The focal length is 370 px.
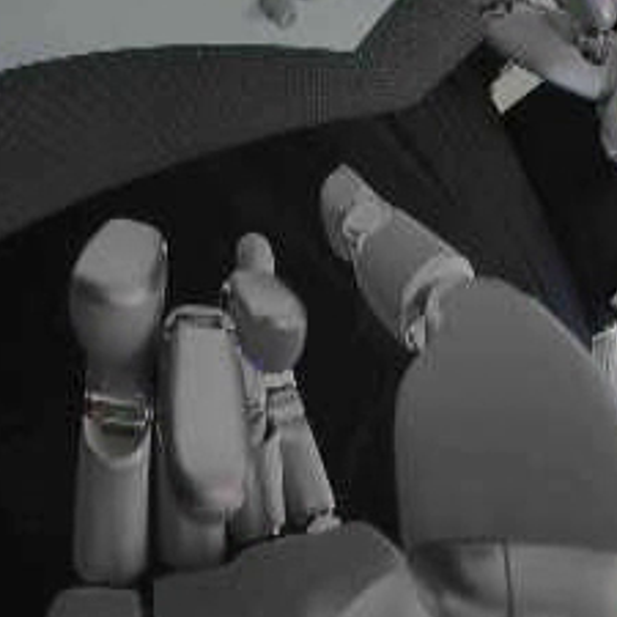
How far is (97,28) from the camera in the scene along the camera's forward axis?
14.8 centimetres

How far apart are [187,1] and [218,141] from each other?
0.569ft

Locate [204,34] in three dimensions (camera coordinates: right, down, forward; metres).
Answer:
(-0.069, -0.140, 0.207)

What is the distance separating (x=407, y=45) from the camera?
44.0 centimetres

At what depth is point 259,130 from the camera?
0.385 m

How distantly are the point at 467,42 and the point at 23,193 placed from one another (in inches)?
26.86

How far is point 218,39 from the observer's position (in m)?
0.219

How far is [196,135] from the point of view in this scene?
1.035 ft

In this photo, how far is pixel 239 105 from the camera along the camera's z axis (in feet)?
1.067

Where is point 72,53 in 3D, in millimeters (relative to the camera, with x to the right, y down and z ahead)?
(-121, -102, 149)

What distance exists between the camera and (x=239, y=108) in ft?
1.075

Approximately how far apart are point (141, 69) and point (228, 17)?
0.201 feet

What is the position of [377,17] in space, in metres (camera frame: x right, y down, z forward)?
(0.066, -0.237, 0.326)

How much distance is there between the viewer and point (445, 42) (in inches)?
20.12

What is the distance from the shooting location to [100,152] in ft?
0.772
